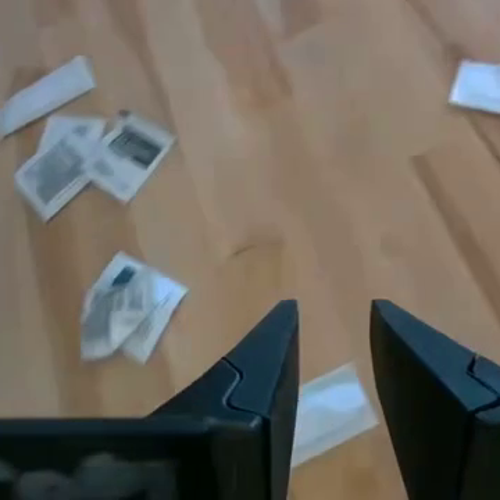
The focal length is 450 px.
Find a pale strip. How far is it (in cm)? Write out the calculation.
Location: (331, 407)
Opposite edges: (307, 381), (336, 444)
Size in pixels = sqrt((336 - 307)^2 + (444 - 381)^2) = 69 px
True size ≈ 3.4 cm
Distance from the camera = focal length * true size / size in pixels = 450 * 3.4 / 69 = 22.2 cm
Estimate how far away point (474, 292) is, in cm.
24.0
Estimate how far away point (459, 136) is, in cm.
27.1
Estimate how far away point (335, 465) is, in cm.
22.6
